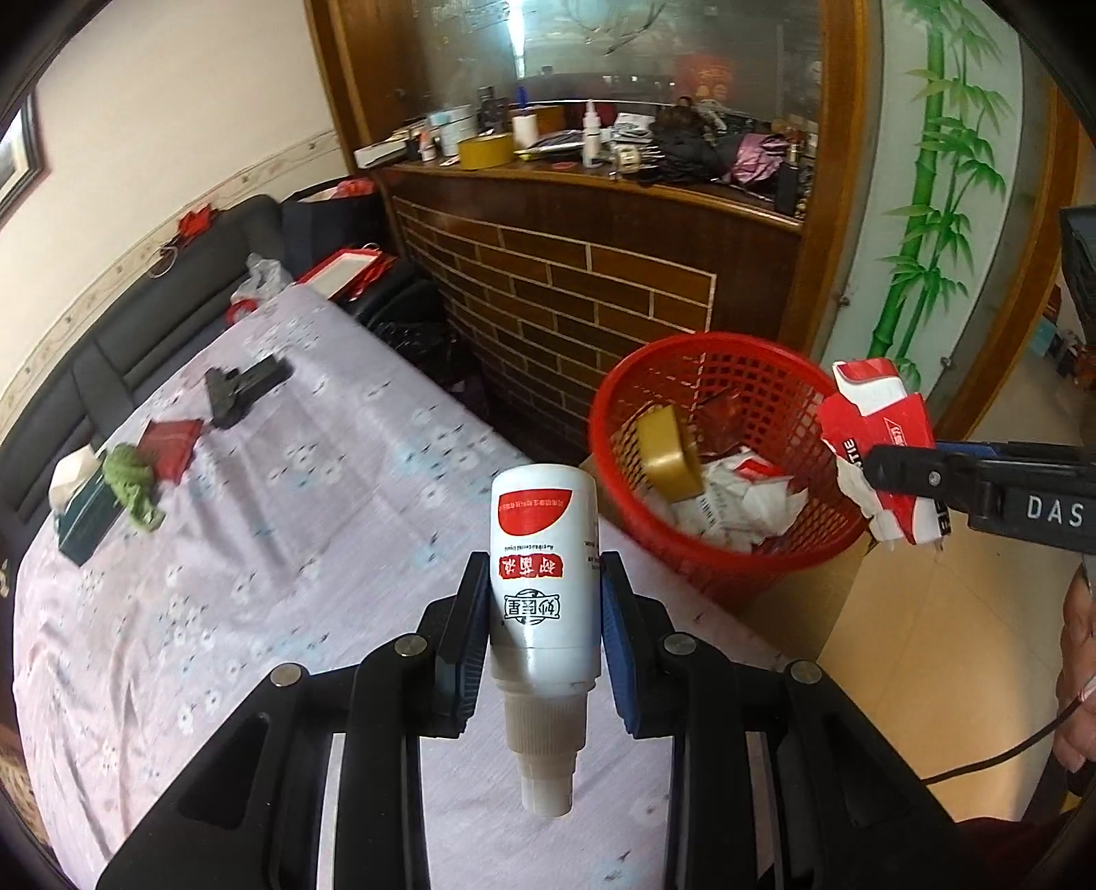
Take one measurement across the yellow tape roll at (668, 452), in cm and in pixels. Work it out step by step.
Physical size: about 7.7 cm
Opposite edges: (656, 405), (680, 501)
Size in the image = sqrt((680 - 656)^2 + (501 - 405)^2) = 99 px
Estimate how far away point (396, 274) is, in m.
1.000
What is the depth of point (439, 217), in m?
0.809
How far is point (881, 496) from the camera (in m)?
0.129
